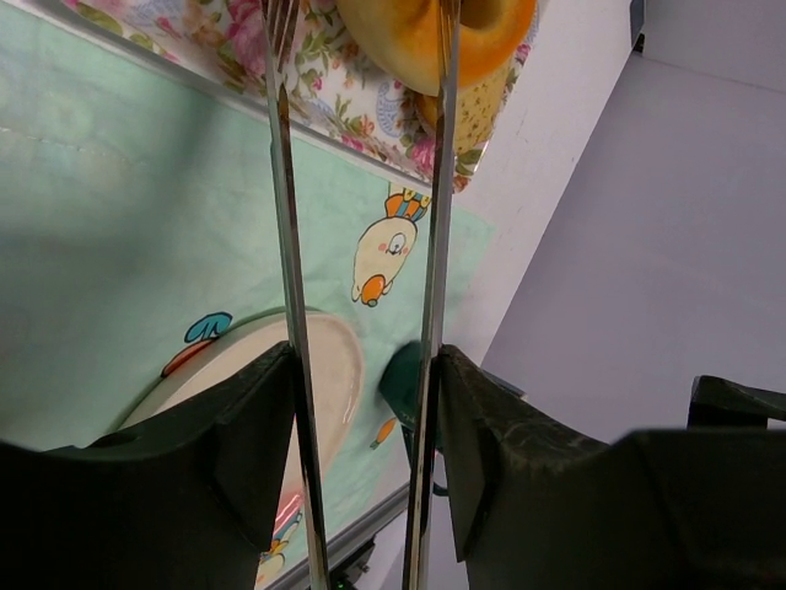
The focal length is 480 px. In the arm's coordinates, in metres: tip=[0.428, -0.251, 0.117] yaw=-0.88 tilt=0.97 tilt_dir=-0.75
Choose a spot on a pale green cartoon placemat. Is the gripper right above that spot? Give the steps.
Pale green cartoon placemat: at (140, 242)
Spot straight below the gripper: (174, 247)
Error right in the picture ~ -0.011 m
Error up in the picture ~ 0.009 m
Picture right, in the arm's axes = (cos(yaw), sin(yaw)) = (cos(-0.88), sin(-0.88)) = (0.637, -0.771)
Picture up, in the arm's axes = (-sin(yaw), cos(yaw)) = (0.771, 0.637)
Move = error right * picture right + error up * picture up = -0.011 * (0.637, -0.771) + 0.009 * (0.771, 0.637) = (0.000, 0.014) m
New position = tip + move = (0.428, -0.251) + (0.000, 0.014) = (0.428, -0.237) m
Length of the move = sqrt(0.000**2 + 0.014**2) = 0.014 m
Lined up (within 0.02 m)? 0.014 < 0.02, so yes
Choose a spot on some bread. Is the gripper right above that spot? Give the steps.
Bread: at (394, 31)
Spot straight below the gripper: (174, 247)
Error right in the picture ~ 0.094 m
Error up in the picture ~ 0.061 m
Picture right, in the arm's axes = (cos(yaw), sin(yaw)) = (cos(-0.88), sin(-0.88)) = (0.637, -0.771)
Picture up, in the arm's axes = (-sin(yaw), cos(yaw)) = (0.771, 0.637)
Move = error right * picture right + error up * picture up = 0.094 * (0.637, -0.771) + 0.061 * (0.771, 0.637) = (0.107, -0.034) m
New position = tip + move = (0.428, -0.251) + (0.107, -0.034) = (0.535, -0.285) m
Length of the move = sqrt(0.107**2 + (-0.034)**2) = 0.112 m
Lined up (within 0.02 m)? 0.112 >= 0.02, so no
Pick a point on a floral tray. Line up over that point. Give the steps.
Floral tray: at (348, 101)
Spot straight below the gripper: (174, 247)
Error right in the picture ~ 0.105 m
Error up in the picture ~ 0.022 m
Picture right, in the arm's axes = (cos(yaw), sin(yaw)) = (cos(-0.88), sin(-0.88)) = (0.637, -0.771)
Picture up, in the arm's axes = (-sin(yaw), cos(yaw)) = (0.771, 0.637)
Move = error right * picture right + error up * picture up = 0.105 * (0.637, -0.771) + 0.022 * (0.771, 0.637) = (0.084, -0.067) m
New position = tip + move = (0.428, -0.251) + (0.084, -0.067) = (0.512, -0.318) m
Length of the move = sqrt(0.084**2 + (-0.067)**2) = 0.107 m
Lined up before moving (within 0.02 m)? 0.107 >= 0.02, so no
